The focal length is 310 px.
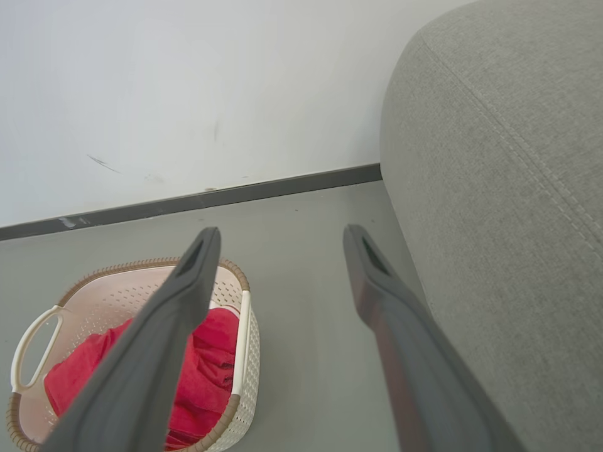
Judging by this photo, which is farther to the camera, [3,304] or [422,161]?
[3,304]

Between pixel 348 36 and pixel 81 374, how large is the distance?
56.7cm

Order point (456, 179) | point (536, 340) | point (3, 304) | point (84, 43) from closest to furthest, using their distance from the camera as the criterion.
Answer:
1. point (536, 340)
2. point (456, 179)
3. point (84, 43)
4. point (3, 304)

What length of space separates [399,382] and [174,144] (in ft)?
1.92

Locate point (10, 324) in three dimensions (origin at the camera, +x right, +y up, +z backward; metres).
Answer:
(-0.597, -0.204, -0.564)

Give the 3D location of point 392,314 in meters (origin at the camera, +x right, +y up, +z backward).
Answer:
(0.021, -0.021, -0.077)

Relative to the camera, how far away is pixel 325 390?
0.43 metres

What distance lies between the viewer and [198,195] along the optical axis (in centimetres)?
66.7

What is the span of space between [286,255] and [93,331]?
0.34 m

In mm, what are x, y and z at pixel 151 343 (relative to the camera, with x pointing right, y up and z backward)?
(-33, -26, -64)

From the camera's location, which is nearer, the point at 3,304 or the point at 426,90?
the point at 426,90

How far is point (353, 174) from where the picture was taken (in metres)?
0.65

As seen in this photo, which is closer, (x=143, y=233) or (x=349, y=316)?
(x=349, y=316)

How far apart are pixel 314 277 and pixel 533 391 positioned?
0.37 metres

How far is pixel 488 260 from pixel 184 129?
1.632 feet

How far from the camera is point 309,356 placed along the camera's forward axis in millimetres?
465

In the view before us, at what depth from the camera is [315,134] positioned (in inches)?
22.31

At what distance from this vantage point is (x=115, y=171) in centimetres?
60.0

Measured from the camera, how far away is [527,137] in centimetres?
21.7

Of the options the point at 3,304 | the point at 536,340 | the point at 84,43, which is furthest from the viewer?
the point at 3,304

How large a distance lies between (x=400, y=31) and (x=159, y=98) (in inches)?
14.84

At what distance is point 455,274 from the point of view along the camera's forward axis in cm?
28.1

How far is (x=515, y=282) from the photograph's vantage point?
21.1cm
